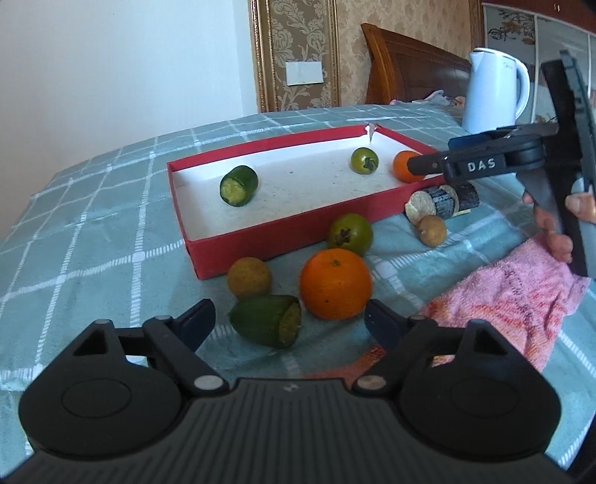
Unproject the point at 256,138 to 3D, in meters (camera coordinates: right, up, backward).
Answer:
(-0.061, 0.175, -0.479)

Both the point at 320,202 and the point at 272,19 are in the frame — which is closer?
the point at 320,202

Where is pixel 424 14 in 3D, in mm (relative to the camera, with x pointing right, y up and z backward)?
(888, 1461, -1229)

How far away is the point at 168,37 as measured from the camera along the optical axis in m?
0.621

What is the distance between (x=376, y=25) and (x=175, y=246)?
4.717 feet

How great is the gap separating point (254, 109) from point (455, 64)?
5.987ft

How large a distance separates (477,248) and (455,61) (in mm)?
2261

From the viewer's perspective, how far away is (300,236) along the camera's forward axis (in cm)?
20.2

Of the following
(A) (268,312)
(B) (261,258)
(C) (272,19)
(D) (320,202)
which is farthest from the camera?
(C) (272,19)

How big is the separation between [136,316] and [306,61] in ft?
3.271

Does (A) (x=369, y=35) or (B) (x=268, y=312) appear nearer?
(B) (x=268, y=312)

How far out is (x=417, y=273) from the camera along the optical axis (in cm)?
18.5

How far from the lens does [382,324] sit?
0.114 m

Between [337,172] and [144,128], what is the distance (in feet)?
2.248

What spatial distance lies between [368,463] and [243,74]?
0.981 m

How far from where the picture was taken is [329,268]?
14.8 cm

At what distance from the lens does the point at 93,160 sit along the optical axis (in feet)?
1.650

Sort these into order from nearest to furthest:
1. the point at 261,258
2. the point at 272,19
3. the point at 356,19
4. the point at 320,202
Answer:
1. the point at 261,258
2. the point at 320,202
3. the point at 272,19
4. the point at 356,19

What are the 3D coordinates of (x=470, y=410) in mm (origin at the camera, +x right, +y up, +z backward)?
(40, -38, -42)

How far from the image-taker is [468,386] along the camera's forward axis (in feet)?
0.164

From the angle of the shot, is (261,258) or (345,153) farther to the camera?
(345,153)

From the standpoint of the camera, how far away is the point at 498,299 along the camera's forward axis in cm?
13.5

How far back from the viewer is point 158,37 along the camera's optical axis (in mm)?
603
